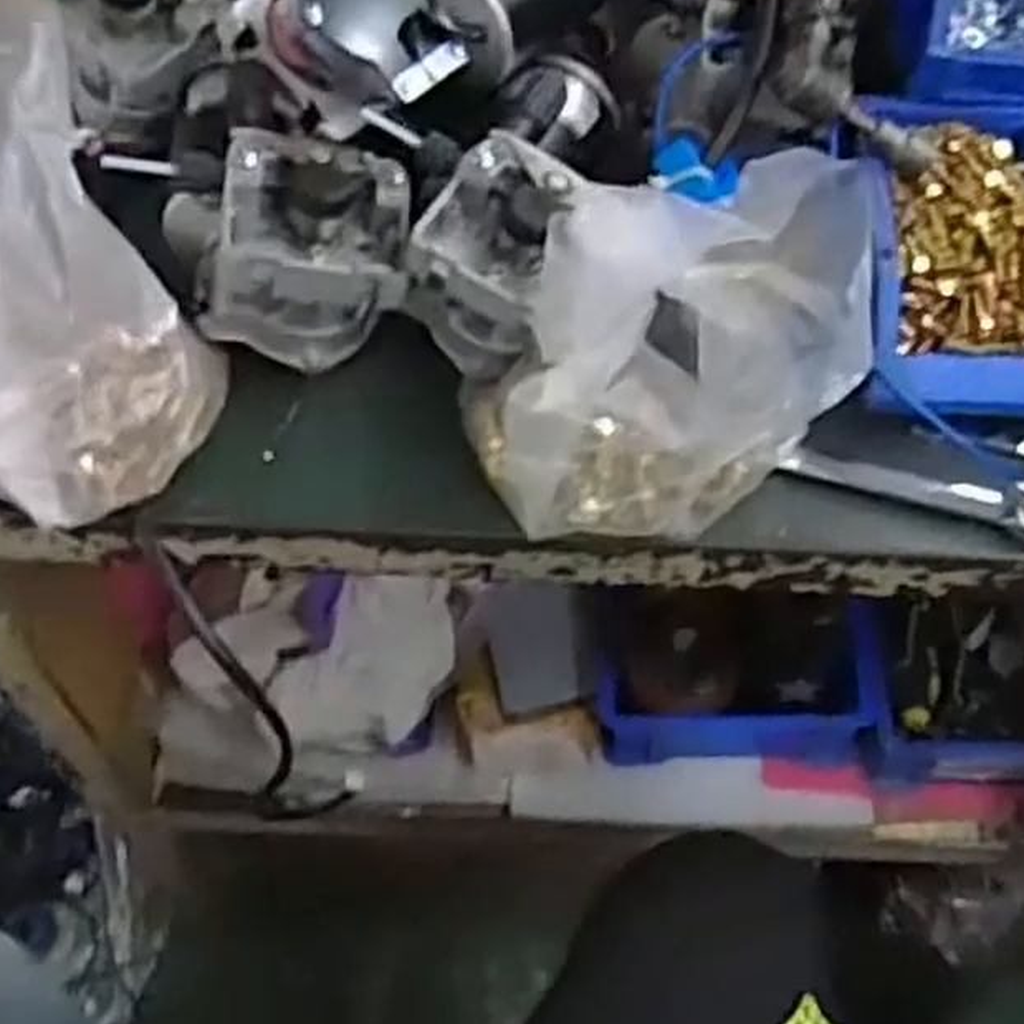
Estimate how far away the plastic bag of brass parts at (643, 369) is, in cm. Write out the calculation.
Endpoints: (463, 392), (851, 392)
True span ≈ 17.7 cm
Span in pixels = 851 − 463 = 388 px
Focal length ≈ 1230 px
Distance = focal length × true span / span in pixels = 1230 × 17.7 / 388 = 56.1 cm
